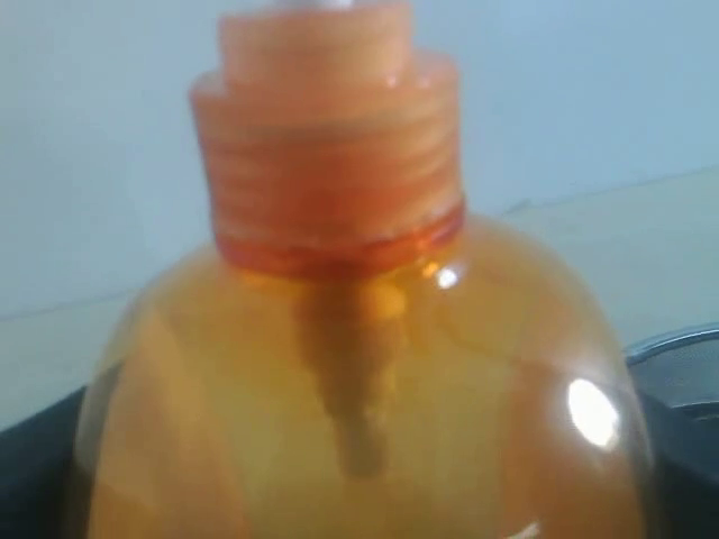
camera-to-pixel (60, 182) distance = 46.3 centimetres
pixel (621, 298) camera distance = 38.9 centimetres
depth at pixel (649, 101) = 50.6 centimetres
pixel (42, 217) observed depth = 47.5 centimetres
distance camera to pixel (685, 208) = 48.5 centimetres
